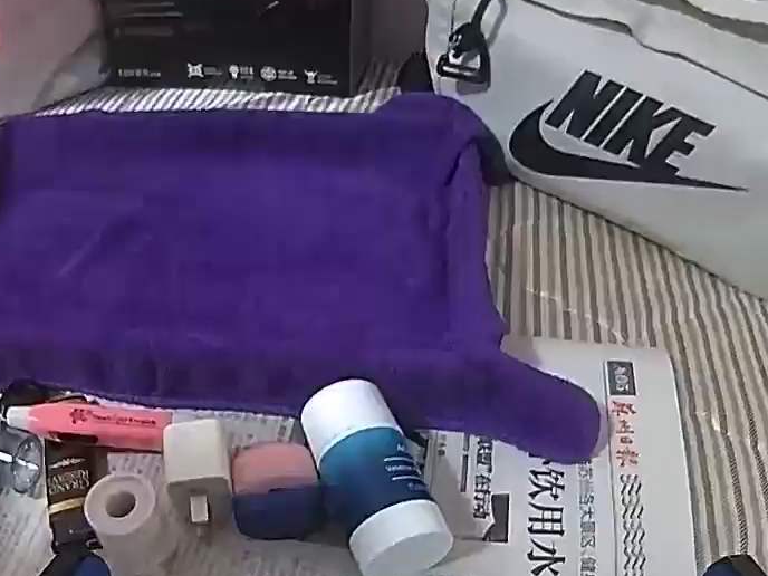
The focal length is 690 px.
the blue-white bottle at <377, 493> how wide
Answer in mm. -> Roughly 36 millimetres
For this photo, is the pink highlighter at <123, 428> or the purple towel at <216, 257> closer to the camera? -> The pink highlighter
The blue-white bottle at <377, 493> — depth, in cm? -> Roughly 24.2 centimetres
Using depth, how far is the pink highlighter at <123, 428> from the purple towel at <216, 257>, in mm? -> Roughly 127 millimetres
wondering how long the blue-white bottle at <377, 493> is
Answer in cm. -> Roughly 8.0 centimetres
